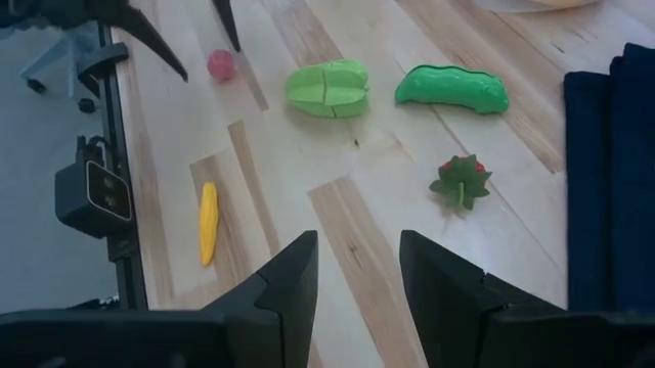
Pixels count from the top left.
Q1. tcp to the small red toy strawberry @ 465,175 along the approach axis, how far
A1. 12.6 cm.

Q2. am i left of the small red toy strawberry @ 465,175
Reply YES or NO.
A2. YES.

